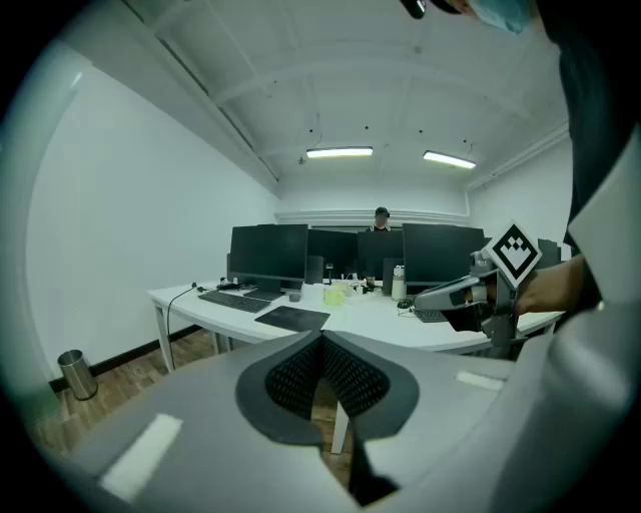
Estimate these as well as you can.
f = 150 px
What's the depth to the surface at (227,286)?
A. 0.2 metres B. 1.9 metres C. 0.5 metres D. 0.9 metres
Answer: D.
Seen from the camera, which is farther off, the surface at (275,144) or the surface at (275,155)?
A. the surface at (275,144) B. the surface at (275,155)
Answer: B.
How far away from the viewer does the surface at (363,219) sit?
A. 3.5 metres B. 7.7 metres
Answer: A.
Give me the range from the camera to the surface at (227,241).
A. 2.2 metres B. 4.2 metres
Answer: A.
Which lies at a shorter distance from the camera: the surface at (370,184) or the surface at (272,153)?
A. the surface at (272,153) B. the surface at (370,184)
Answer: A.
